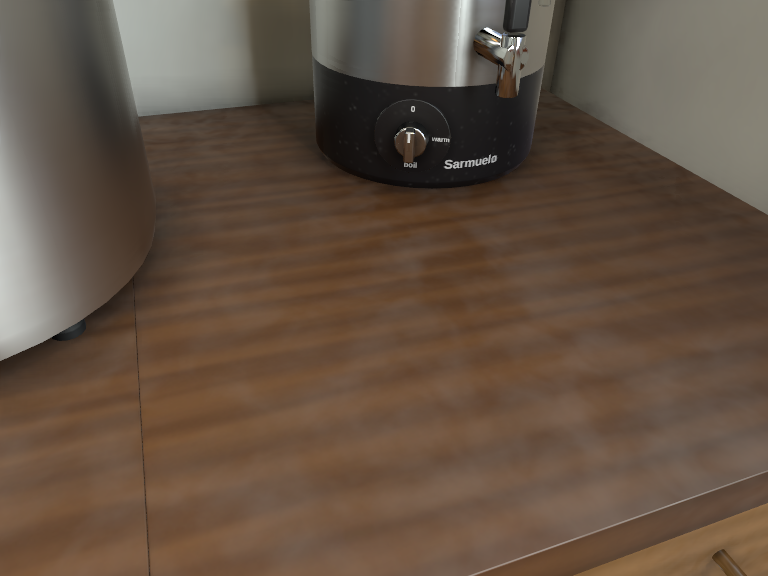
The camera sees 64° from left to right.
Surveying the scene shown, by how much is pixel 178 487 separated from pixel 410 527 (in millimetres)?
115

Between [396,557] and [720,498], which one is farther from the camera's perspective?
[720,498]

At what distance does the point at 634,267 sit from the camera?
47.1 cm

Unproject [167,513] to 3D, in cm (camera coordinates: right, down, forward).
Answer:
(-10.2, 10.6, 29.0)

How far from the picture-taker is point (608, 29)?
0.762m

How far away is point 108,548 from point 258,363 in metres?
0.131

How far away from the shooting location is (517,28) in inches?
17.81

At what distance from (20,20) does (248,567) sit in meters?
0.277

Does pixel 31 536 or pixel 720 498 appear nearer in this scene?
pixel 31 536

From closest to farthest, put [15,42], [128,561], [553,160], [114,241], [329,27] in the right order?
[128,561] → [15,42] → [114,241] → [329,27] → [553,160]

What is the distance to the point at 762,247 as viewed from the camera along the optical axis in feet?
1.637

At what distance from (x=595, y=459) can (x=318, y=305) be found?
0.663 feet

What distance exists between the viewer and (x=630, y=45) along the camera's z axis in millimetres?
732

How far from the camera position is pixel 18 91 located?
0.999 ft

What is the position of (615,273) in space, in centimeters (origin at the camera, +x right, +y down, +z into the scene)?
(17.4, -1.1, 46.4)

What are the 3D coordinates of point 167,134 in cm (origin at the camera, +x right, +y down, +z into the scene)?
(-23.6, -16.7, 67.1)

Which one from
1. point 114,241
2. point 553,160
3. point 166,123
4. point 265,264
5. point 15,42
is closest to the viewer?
point 15,42

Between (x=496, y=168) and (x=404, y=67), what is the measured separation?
0.437 feet

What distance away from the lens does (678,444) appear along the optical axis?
330 mm

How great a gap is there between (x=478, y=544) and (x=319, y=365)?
144mm

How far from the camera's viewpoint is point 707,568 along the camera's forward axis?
41.7 centimetres

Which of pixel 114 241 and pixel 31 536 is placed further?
pixel 114 241

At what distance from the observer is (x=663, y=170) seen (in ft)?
2.028
